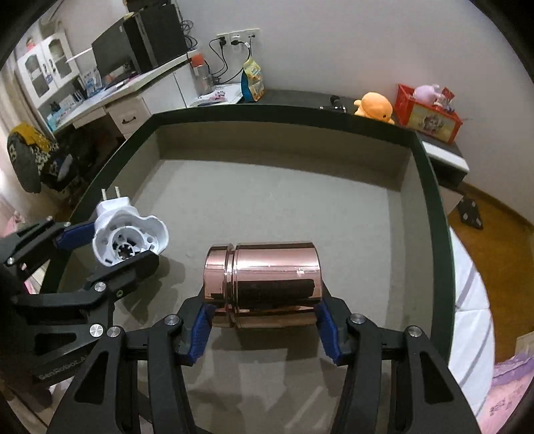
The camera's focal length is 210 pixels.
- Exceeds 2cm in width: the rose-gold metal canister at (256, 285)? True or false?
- True.
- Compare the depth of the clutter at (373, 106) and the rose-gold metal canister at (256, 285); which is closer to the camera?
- The rose-gold metal canister.
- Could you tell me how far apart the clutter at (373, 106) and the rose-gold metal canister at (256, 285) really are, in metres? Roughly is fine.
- 0.87m.
